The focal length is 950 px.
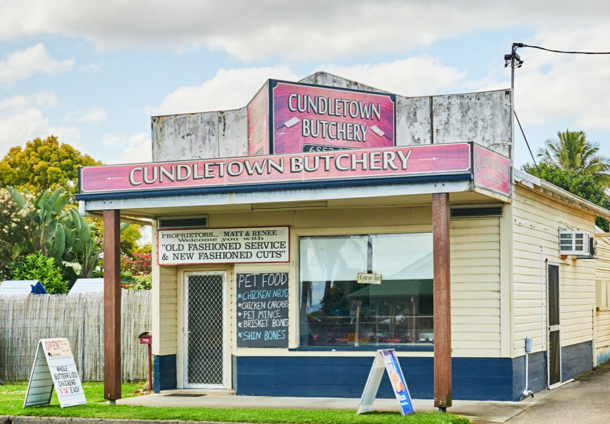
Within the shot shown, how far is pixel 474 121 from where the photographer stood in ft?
57.5

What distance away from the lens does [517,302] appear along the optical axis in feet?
50.8

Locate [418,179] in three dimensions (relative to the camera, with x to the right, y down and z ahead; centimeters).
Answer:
(165, -47, 1377)

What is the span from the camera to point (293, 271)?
53.6 feet

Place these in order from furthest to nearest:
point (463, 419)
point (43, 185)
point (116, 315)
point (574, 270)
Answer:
point (43, 185), point (574, 270), point (116, 315), point (463, 419)

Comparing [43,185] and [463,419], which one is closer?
[463,419]

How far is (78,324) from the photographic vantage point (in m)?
21.0

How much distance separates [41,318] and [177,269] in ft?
17.4

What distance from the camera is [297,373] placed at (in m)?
16.2

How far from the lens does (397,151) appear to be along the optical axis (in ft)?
45.6

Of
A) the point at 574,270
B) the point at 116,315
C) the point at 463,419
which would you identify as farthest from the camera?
the point at 574,270

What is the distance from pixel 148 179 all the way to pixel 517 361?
6.67 meters

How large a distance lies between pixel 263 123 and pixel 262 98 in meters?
0.47

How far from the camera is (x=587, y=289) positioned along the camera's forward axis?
70.6ft

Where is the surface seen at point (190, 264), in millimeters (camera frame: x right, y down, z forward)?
(-2063, 939, 16967)

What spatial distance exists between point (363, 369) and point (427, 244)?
2355mm

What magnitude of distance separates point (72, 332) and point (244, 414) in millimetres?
8754

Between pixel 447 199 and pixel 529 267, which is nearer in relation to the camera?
pixel 447 199

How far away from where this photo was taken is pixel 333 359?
15974 mm

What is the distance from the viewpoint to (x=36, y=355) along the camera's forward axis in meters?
14.5

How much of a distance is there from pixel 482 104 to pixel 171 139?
6394 millimetres

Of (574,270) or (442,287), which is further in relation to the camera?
(574,270)

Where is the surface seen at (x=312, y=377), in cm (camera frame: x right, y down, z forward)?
(13, 281, 1607)
